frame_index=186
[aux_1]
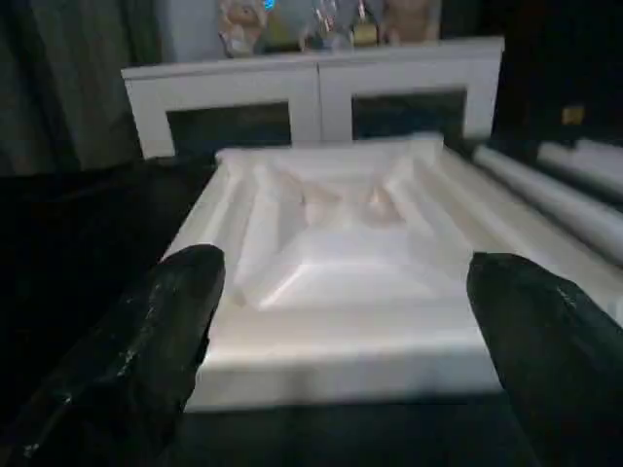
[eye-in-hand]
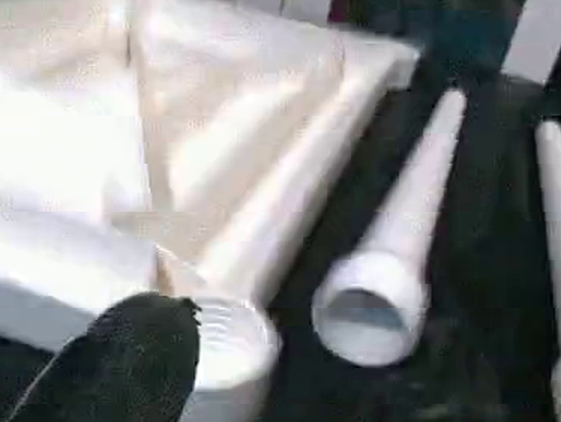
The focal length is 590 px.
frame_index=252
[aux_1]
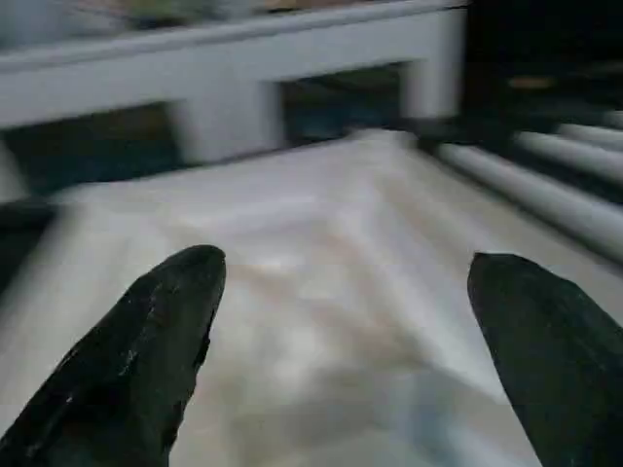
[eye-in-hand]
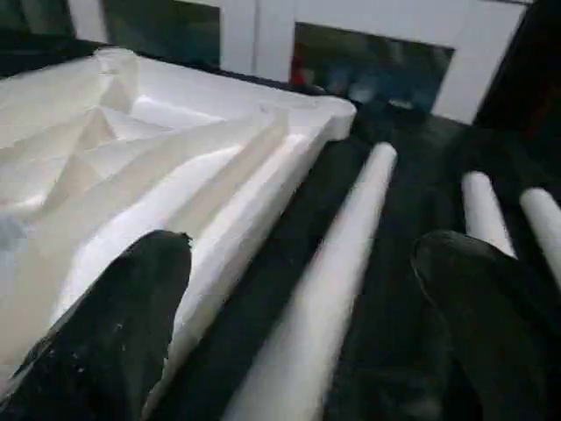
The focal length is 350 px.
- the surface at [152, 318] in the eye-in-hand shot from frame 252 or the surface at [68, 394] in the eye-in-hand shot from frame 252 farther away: the surface at [152, 318] in the eye-in-hand shot from frame 252
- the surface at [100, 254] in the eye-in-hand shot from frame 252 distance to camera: 238 mm
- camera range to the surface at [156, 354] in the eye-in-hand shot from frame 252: 75 mm
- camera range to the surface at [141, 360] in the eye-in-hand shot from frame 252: 69 mm
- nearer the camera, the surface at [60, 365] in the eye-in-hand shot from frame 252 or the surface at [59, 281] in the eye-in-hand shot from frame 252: the surface at [60, 365] in the eye-in-hand shot from frame 252
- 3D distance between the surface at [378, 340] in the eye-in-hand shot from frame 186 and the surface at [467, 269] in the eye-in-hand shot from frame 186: 102 mm
